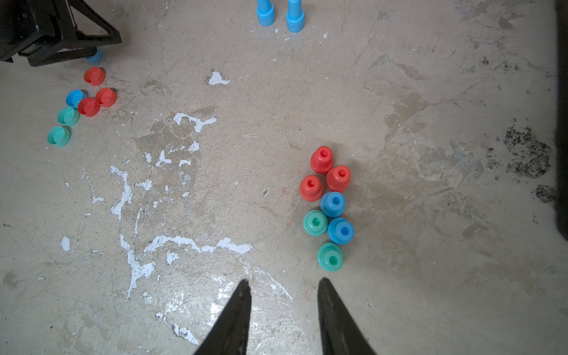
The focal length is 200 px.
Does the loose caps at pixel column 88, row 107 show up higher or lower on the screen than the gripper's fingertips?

higher

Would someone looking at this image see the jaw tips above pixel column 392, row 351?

yes

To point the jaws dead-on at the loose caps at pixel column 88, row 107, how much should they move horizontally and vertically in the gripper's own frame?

28.3 cm left, then 4.3 cm up

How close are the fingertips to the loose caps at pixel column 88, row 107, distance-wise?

37.0 cm

